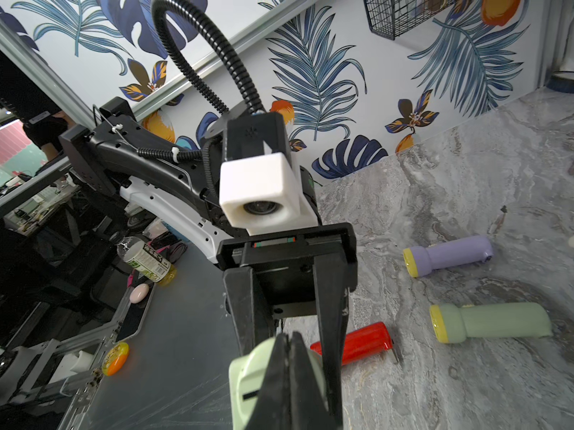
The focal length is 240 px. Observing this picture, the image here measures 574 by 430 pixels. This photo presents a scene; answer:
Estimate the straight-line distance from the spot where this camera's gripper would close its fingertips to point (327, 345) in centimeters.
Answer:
3.4

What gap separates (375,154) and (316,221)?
2.017ft

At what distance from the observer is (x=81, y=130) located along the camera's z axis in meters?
0.290

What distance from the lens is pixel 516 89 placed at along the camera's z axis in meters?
0.602

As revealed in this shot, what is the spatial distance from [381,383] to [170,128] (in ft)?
2.250

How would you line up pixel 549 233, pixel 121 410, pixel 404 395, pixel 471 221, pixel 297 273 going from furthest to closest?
1. pixel 121 410
2. pixel 471 221
3. pixel 549 233
4. pixel 404 395
5. pixel 297 273

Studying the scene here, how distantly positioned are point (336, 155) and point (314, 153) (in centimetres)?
6.8

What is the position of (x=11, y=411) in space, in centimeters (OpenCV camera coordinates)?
(-72.2, 48.1, 65.2)

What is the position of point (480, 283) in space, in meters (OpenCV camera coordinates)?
(0.292, 0.097, 0.360)

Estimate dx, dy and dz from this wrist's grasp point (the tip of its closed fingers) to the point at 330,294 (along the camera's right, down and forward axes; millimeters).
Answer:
(22, -7, 41)

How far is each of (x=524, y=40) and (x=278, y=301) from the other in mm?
796

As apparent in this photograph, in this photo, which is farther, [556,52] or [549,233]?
[556,52]

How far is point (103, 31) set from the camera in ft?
1.656

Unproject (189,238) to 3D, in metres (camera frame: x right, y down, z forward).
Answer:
(-0.166, 0.036, 0.414)

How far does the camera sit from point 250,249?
16.5 centimetres

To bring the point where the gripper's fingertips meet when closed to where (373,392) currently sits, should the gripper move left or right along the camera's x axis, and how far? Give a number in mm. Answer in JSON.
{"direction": "right", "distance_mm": 119}

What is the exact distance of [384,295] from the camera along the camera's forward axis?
1.361 feet

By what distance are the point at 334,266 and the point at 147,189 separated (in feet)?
1.117

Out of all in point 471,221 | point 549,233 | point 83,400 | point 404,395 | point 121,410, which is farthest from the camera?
point 83,400

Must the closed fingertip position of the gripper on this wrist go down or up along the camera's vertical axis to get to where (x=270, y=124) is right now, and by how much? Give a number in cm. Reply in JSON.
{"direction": "up", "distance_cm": 8.9}

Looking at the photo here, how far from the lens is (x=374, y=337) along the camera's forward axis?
34.7 cm

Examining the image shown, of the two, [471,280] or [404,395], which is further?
[471,280]

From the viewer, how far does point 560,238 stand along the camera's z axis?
348 mm

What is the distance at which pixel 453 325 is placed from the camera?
311mm

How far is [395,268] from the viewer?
437mm

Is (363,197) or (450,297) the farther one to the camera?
(363,197)
